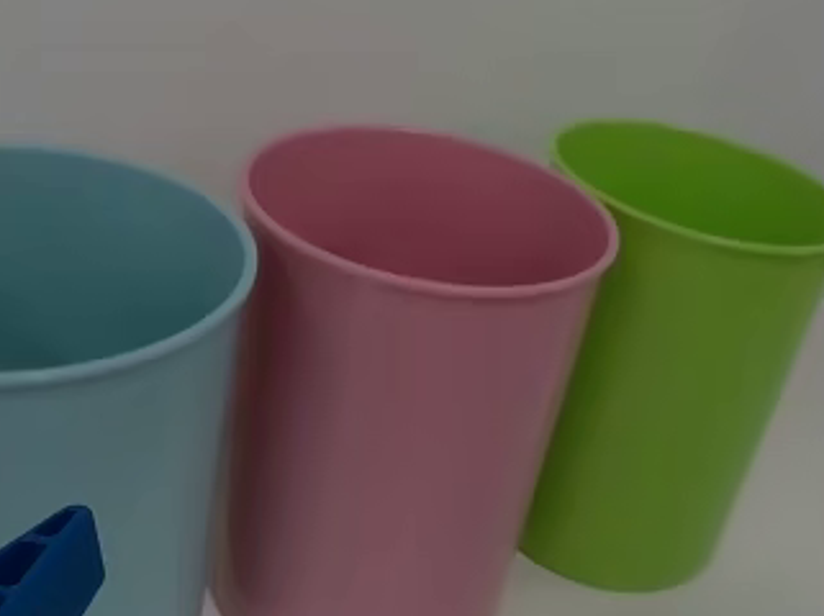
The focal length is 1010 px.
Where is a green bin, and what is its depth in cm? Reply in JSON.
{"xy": [712, 283], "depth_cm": 47.0}
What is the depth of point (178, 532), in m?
0.350
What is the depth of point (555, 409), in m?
0.452
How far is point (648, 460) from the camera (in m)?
0.517
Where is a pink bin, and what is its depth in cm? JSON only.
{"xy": [409, 352], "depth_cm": 37.9}
